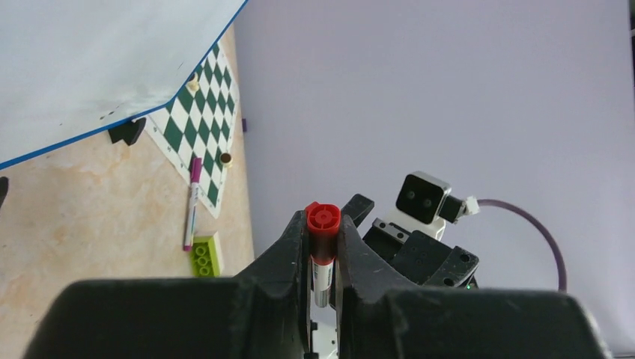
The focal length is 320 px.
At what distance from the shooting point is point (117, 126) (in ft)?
1.03

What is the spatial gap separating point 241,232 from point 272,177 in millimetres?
176

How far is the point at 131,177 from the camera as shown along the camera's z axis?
0.35m

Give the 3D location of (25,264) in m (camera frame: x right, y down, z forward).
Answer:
(-0.209, 0.060, 0.224)

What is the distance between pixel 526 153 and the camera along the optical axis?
780 millimetres

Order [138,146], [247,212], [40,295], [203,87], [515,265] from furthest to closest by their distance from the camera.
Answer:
[515,265], [247,212], [203,87], [138,146], [40,295]

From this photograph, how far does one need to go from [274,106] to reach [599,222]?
2.784 ft

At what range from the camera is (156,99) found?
1.113ft

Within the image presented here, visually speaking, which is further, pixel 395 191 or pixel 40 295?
pixel 395 191

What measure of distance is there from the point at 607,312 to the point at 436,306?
1.08m

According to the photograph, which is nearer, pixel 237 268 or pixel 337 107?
pixel 237 268

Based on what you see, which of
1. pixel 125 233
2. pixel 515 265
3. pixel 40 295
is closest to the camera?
pixel 40 295

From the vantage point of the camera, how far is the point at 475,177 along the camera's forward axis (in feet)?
2.60

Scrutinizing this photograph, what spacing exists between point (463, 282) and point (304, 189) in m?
0.59

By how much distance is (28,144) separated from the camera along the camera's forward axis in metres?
0.20

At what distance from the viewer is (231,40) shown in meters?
0.72

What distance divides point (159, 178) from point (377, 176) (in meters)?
0.53

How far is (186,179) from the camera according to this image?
1.532 feet

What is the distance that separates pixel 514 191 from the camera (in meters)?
0.79

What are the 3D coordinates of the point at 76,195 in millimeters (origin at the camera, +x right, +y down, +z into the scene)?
(-209, 14, 271)

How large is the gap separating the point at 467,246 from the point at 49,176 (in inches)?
32.50

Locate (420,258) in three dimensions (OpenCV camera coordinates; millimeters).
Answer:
(84, 68, 279)

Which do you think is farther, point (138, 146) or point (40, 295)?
point (138, 146)
